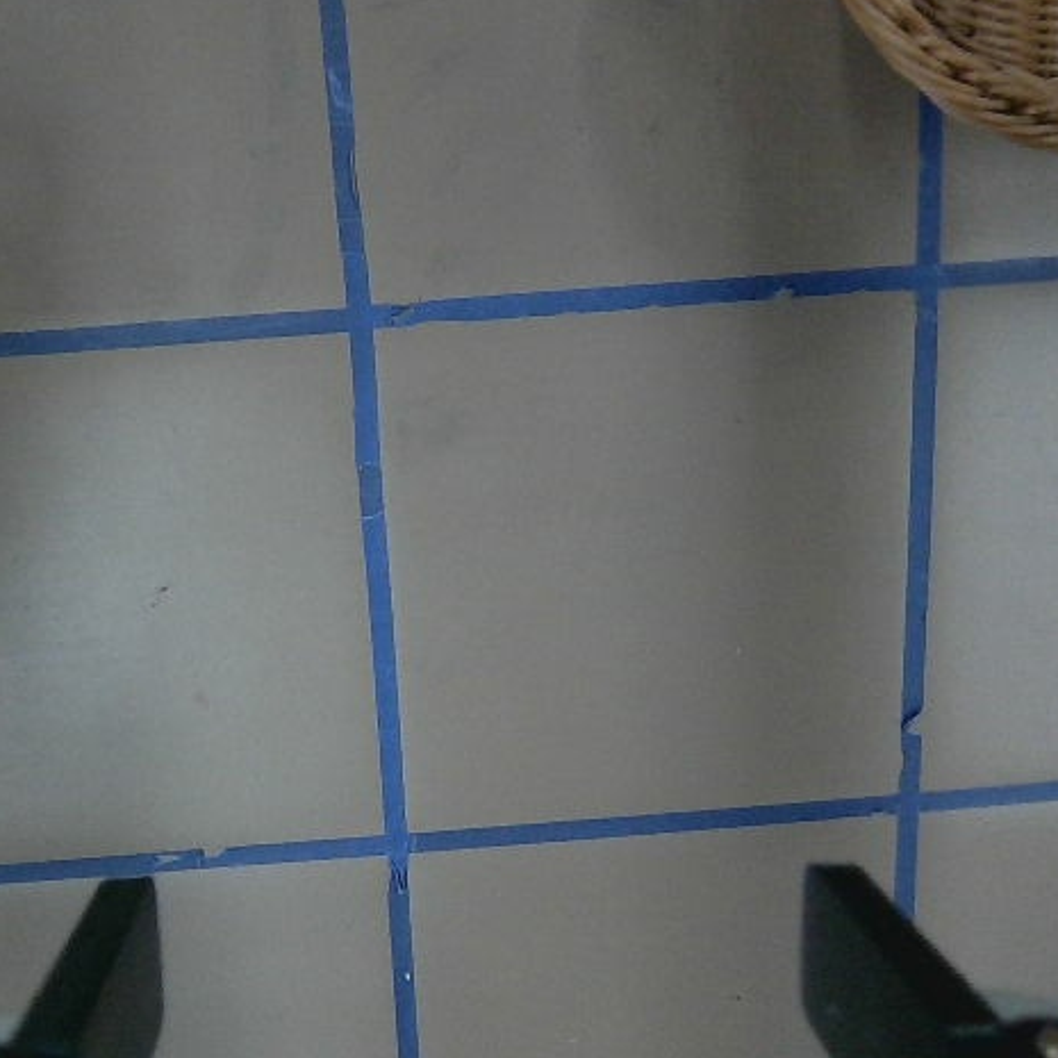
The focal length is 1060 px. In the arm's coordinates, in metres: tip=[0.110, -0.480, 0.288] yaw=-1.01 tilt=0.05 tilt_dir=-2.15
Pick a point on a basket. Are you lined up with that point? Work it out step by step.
Basket: pixel (1011, 48)
Spot straight below the gripper: (410, 538)
Gap right in the picture ≈ 0.239 m
Gap up in the picture ≈ 0.195 m
Picture right, in the arm's axes = (cos(yaw), sin(yaw)) = (cos(-1.01), sin(-1.01)) = (0.532, -0.847)
Picture up, in the arm's axes = (-sin(yaw), cos(yaw)) = (0.847, 0.532)
Move = gap right × picture right + gap up × picture up = 0.239 × (0.532, -0.847) + 0.195 × (0.847, 0.532) = (0.292, -0.099) m
Target = tip + move = (0.110, -0.480) + (0.292, -0.099) = (0.402, -0.579) m
Distance to move = √(0.292² + (-0.099)²) = 0.308 m
Lined up (within 0.02 m)? 0.308 ≥ 0.02, so no
